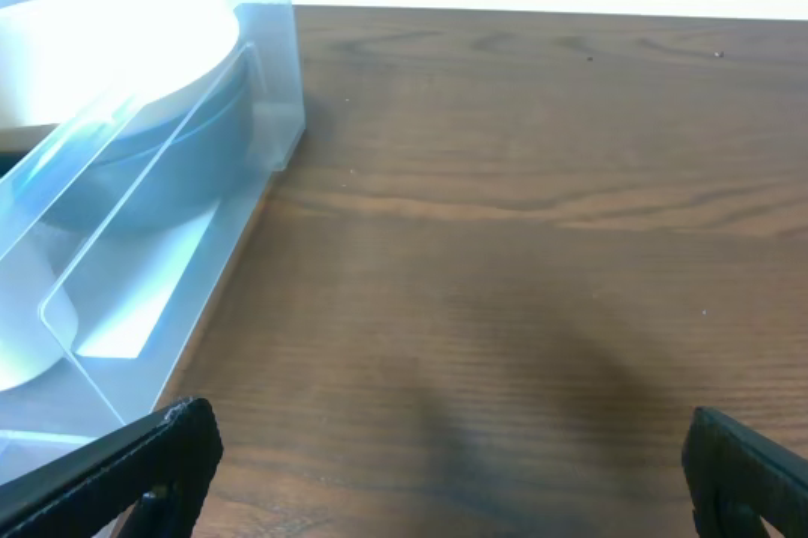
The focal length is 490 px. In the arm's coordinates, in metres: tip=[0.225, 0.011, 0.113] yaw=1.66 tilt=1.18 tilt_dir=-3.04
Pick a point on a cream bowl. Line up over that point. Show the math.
Cream bowl: pixel (103, 65)
Where the gripper would land: below the image
Offset right in the image ≈ -0.237 m
Offset up in the image ≈ 0.287 m
Image right, in the arm's axes = (cos(yaw), sin(yaw)) = (cos(1.66), sin(1.66)) = (-0.089, 0.996)
Image up, in the arm's axes = (-sin(yaw), cos(yaw)) = (-0.996, -0.089)
Move = offset right * image right + offset up * image up = -0.237 * (-0.089, 0.996) + 0.287 * (-0.996, -0.089) = (-0.265, -0.262) m
Target = tip + move = (0.225, 0.011) + (-0.265, -0.262) = (-0.040, -0.251) m
Distance to move = sqrt((-0.265)^2 + (-0.262)^2) = 0.373 m
Lined up before moving (within 0.02 m)? 0.373 >= 0.02, so no
